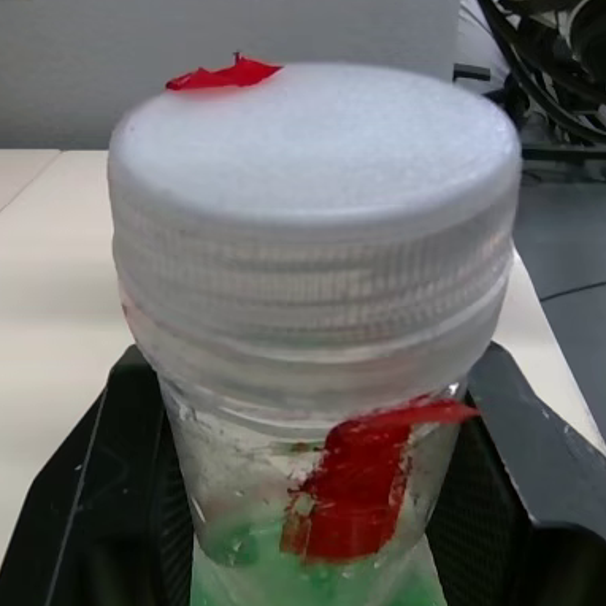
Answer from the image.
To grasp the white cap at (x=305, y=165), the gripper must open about 3.6 cm.
